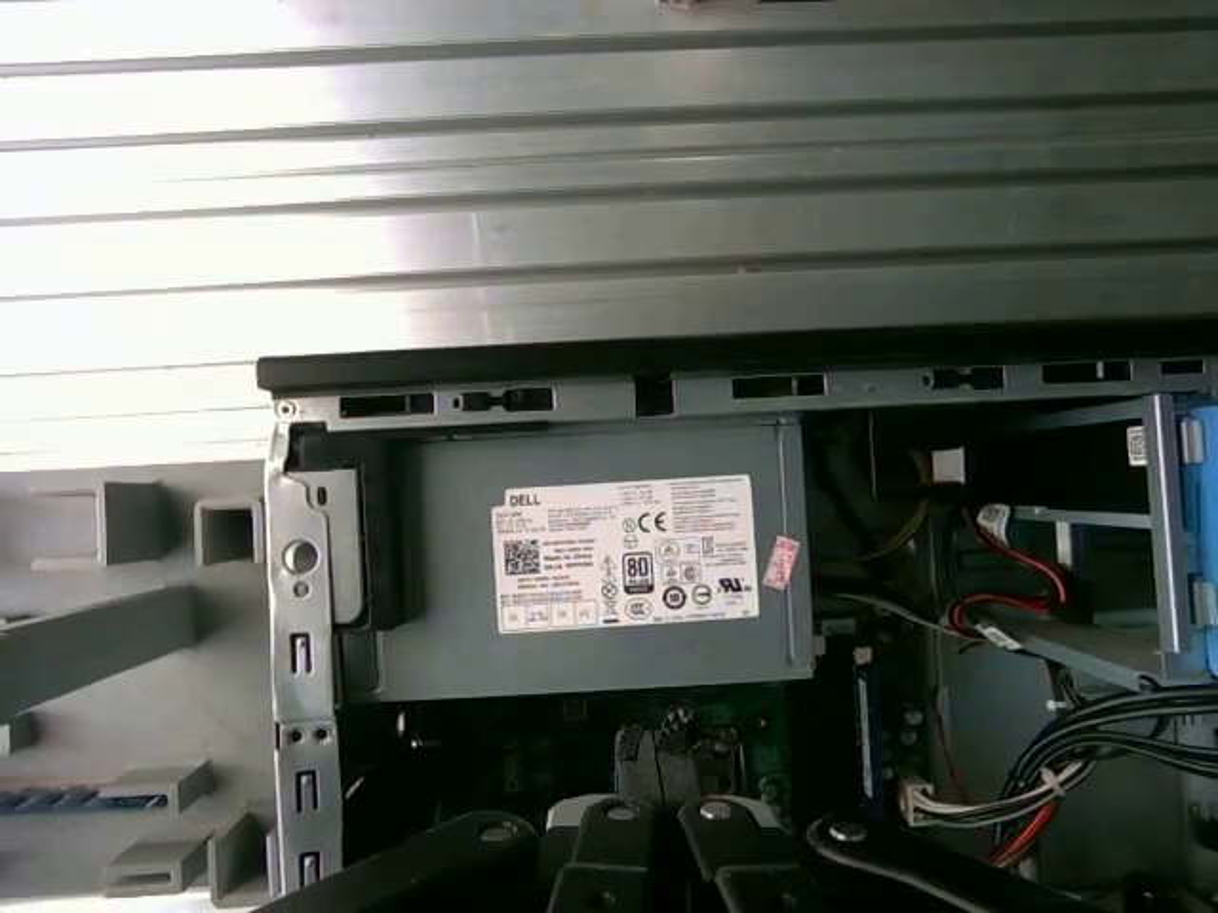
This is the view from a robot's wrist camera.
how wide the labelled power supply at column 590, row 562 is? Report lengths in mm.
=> 77 millimeters.
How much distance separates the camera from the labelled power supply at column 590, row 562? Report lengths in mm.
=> 223 millimeters.
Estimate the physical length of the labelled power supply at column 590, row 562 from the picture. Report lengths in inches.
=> 4.4 inches.
